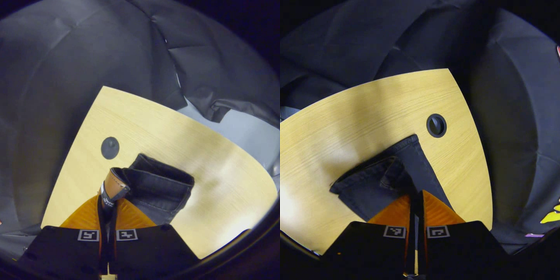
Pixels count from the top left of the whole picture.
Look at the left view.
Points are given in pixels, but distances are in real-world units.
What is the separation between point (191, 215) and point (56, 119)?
42.5 cm

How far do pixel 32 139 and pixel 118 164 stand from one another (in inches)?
10.31

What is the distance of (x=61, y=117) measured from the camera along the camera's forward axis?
0.306 meters

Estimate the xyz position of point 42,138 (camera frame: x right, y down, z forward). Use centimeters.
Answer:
(-28.0, -0.8, 28.2)

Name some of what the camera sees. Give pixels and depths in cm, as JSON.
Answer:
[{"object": "table", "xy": [152, 120], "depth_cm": 25.3}]

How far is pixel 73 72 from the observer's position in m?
0.257

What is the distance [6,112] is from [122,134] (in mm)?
306

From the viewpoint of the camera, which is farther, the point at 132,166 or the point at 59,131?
the point at 59,131

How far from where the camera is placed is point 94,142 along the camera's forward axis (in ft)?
1.053

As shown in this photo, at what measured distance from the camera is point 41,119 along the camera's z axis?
255mm

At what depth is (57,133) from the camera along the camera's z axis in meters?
0.320

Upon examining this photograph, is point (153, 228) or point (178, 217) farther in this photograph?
point (178, 217)

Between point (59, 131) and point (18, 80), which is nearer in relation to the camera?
point (18, 80)

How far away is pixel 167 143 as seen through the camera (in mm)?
230

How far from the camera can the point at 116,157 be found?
0.278 metres

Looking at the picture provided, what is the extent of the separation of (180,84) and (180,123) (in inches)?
25.01

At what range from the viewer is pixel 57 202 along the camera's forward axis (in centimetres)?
38.2

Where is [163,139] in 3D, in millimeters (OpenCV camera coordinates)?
(45, -1, 235)
